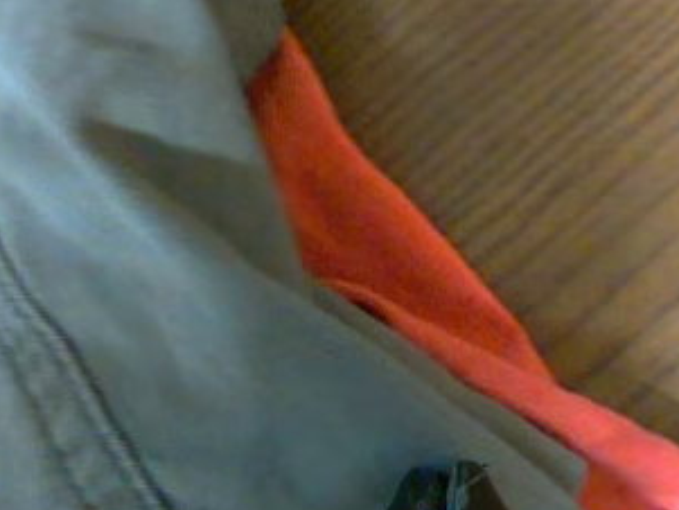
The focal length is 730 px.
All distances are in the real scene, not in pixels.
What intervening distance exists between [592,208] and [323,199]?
5.3 cm

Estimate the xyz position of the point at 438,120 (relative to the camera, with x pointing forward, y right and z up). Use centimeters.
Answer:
(14.9, 2.1, 2.7)

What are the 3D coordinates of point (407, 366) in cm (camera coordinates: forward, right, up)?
(12.9, 1.2, -2.0)

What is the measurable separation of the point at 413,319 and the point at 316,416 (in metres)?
0.030

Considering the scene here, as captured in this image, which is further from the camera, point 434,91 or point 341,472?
point 434,91

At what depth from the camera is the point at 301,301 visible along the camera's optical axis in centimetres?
12.3

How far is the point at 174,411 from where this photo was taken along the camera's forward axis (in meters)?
0.126

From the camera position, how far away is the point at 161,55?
132 mm

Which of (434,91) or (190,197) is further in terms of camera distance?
(434,91)

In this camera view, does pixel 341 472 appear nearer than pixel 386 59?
Yes

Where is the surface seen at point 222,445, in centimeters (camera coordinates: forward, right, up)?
(12.3, -1.9, -3.1)

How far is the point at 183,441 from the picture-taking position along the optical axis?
0.413ft

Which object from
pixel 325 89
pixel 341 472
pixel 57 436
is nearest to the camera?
pixel 341 472

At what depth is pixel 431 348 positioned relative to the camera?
13.2 centimetres

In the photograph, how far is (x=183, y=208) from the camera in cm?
12.8

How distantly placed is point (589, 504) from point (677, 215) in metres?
0.056

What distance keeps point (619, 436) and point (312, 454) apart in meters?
0.054

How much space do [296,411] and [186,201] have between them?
0.132 feet

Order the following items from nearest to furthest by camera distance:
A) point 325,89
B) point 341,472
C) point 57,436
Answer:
point 341,472 < point 57,436 < point 325,89

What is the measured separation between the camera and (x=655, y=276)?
5.23 inches

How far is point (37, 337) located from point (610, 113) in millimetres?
115

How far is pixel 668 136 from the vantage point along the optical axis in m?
0.135

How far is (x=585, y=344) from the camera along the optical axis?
13.5cm
